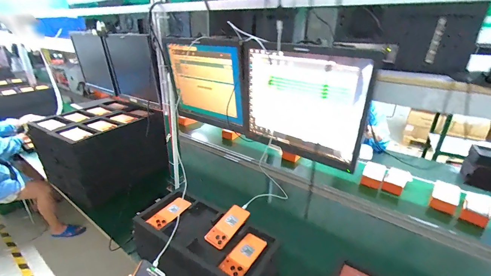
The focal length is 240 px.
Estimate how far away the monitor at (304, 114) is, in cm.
69.7
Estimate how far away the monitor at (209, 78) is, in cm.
90.6
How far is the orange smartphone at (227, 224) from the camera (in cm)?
83.8
